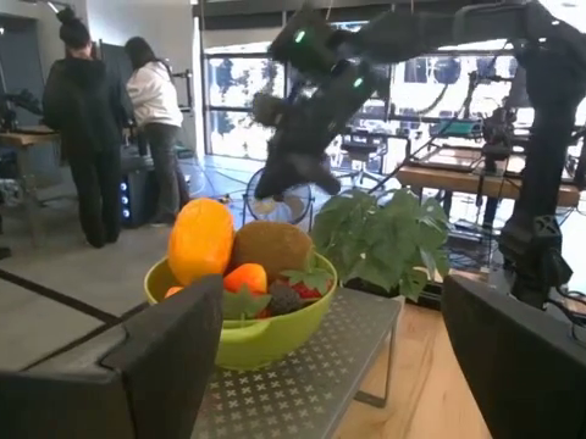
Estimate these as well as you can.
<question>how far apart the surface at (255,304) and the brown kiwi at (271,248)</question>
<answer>About 6.7 centimeters</answer>
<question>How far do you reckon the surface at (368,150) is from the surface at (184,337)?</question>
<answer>About 405.9 centimeters</answer>
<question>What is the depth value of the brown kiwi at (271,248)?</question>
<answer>About 31.9 centimeters</answer>
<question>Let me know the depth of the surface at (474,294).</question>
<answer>About 9.0 centimeters</answer>
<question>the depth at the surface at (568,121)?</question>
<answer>About 51.9 centimeters</answer>
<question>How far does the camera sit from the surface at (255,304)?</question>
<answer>About 26.0 centimeters</answer>
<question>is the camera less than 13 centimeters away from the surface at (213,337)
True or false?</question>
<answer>True</answer>
